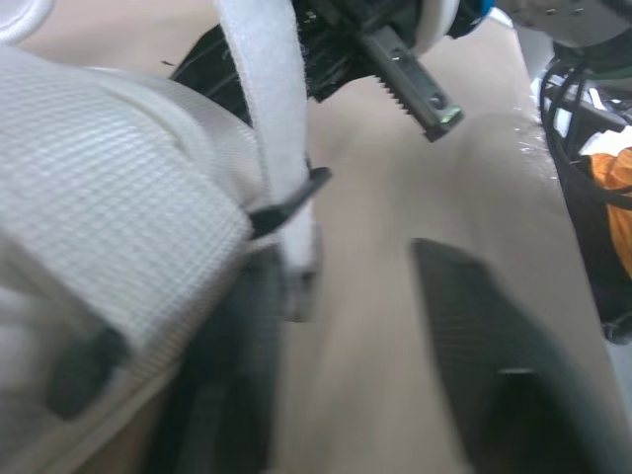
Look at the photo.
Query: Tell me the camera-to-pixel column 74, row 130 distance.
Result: 0.064 m.
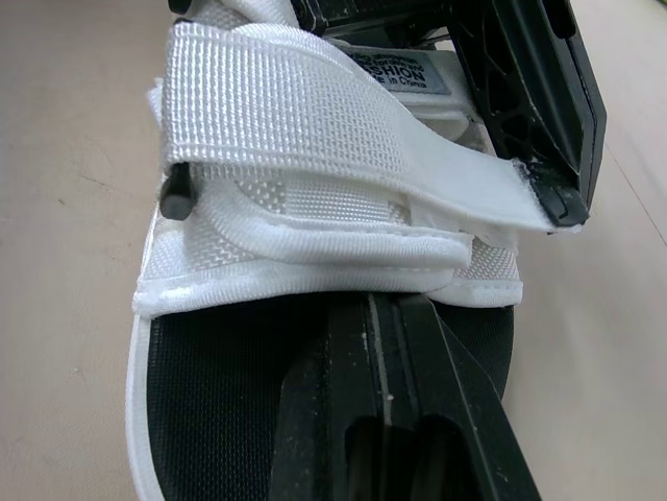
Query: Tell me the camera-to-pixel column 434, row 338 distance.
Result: 0.066 m.
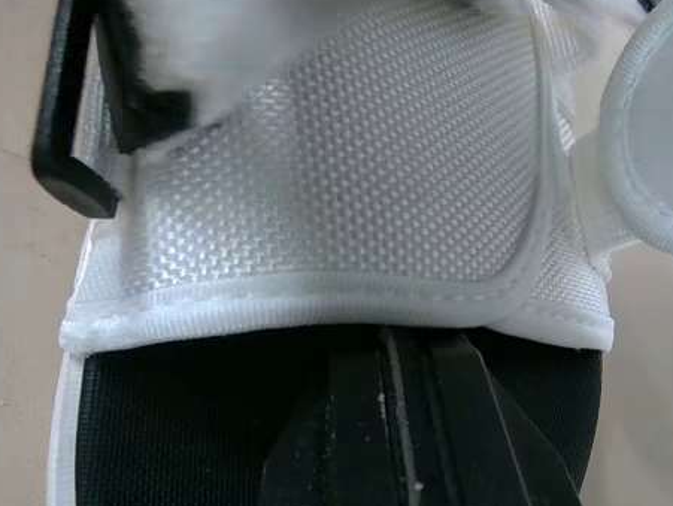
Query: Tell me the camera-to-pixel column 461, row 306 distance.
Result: 0.084 m.
